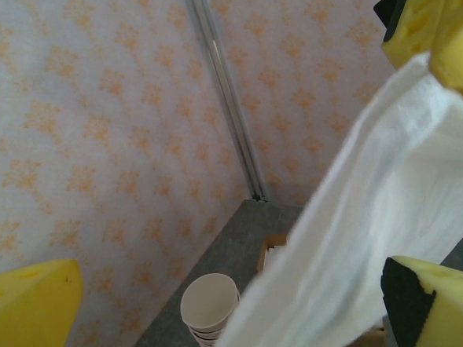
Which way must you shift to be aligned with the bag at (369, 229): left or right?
Right.
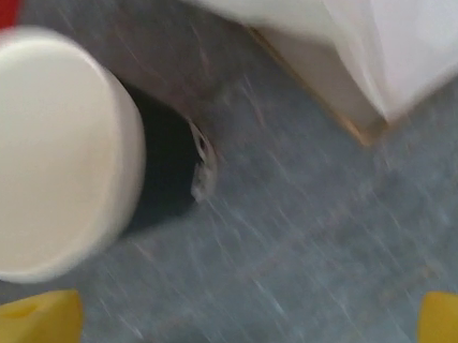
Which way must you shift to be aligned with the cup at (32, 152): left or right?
Left.
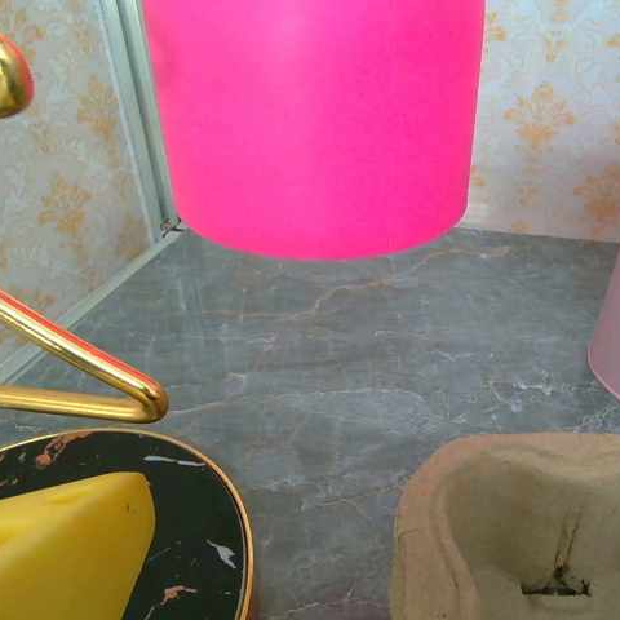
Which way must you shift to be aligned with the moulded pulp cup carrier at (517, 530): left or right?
Right.
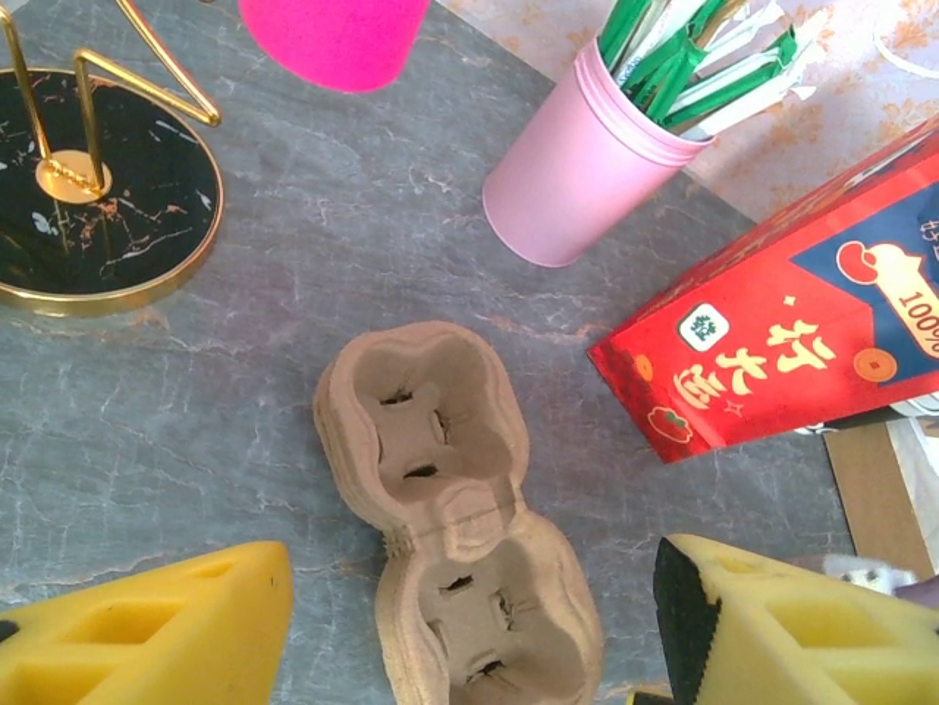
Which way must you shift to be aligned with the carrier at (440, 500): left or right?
Left.
